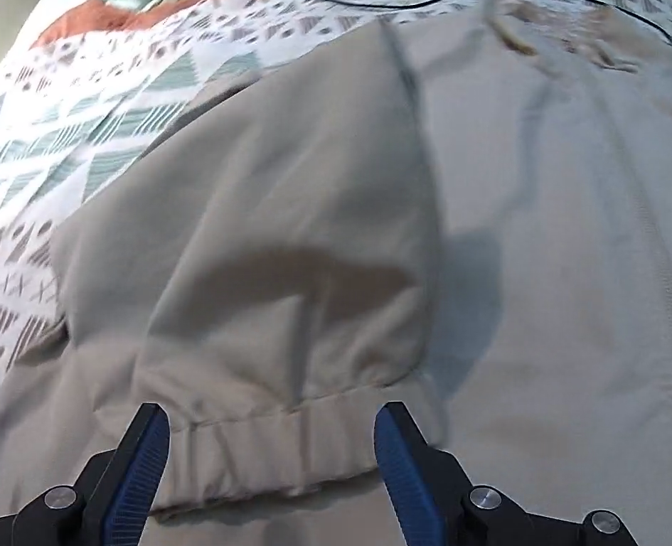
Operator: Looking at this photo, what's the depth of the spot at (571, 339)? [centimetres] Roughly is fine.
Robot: 17 cm
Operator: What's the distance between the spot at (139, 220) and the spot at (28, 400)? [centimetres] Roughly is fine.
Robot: 12 cm
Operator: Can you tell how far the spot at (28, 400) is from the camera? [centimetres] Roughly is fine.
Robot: 18 cm
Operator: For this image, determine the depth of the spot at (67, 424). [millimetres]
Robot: 176 mm
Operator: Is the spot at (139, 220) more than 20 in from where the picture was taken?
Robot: no
